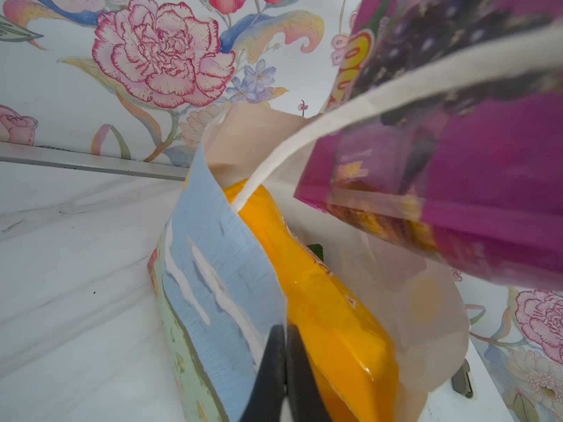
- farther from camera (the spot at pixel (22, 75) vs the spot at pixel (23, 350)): spot at pixel (22, 75)
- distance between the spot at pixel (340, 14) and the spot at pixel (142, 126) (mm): 321
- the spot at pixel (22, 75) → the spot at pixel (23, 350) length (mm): 274
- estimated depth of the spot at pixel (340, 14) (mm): 312
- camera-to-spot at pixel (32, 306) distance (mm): 245
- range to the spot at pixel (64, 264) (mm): 274
